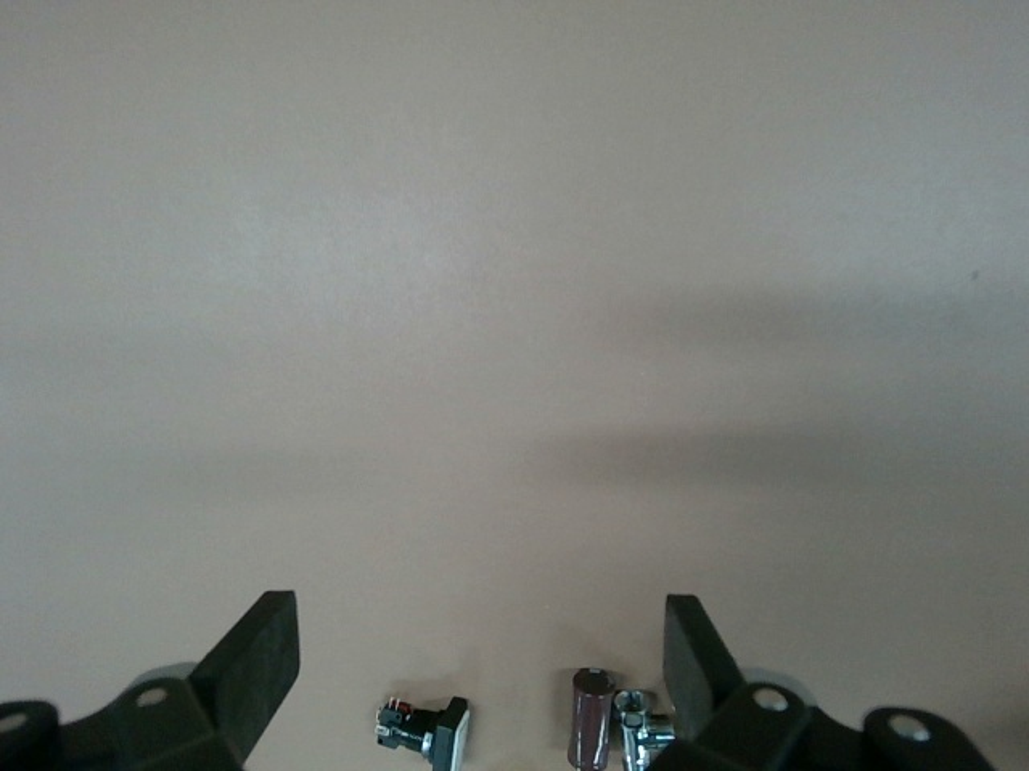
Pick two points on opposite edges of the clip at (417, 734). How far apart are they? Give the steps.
Physical span ~ 6.6 cm
Edge pixels: (375, 734), (467, 734)
Span in pixels = 467 - 375 = 92 px
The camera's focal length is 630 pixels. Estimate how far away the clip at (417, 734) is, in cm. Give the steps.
Distance from the camera = focal length * physical span / span in pixels = 630 * 6.6 / 92 = 45.2 cm
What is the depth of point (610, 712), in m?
0.41
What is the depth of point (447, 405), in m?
0.41
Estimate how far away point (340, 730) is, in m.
0.46
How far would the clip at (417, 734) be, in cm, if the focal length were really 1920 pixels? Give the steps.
Distance from the camera = focal length * physical span / span in pixels = 1920 * 6.6 / 92 = 137.7 cm
